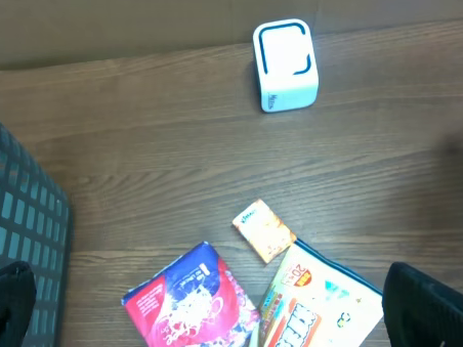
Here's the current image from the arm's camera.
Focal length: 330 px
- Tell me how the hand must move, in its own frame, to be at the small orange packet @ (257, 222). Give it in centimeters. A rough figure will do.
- You'd move 8 cm right, 20 cm down and 31 cm forward.
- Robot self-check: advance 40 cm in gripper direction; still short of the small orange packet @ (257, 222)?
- No
